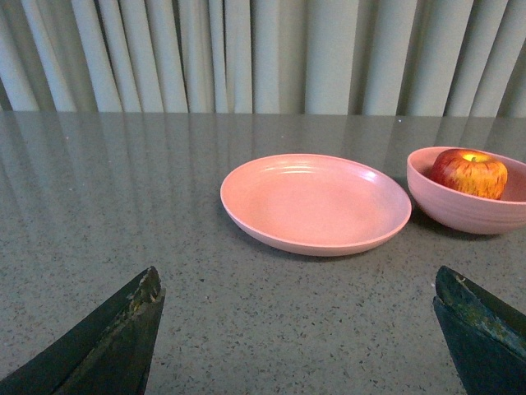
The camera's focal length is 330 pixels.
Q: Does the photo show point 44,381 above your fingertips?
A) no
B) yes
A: A) no
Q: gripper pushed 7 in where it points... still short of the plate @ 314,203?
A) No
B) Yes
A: B) Yes
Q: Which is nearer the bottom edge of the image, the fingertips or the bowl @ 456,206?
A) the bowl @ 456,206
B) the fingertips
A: B) the fingertips
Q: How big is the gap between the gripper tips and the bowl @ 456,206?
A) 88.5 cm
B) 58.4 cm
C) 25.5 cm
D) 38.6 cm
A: C) 25.5 cm
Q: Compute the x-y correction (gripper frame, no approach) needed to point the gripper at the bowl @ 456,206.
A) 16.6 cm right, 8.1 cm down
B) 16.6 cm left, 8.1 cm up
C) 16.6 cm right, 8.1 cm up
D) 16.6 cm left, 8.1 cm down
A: A) 16.6 cm right, 8.1 cm down
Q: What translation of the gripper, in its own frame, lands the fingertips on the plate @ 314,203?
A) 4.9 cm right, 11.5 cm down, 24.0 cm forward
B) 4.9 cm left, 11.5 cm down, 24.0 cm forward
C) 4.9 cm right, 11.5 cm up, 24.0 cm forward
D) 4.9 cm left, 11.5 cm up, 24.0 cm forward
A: A) 4.9 cm right, 11.5 cm down, 24.0 cm forward
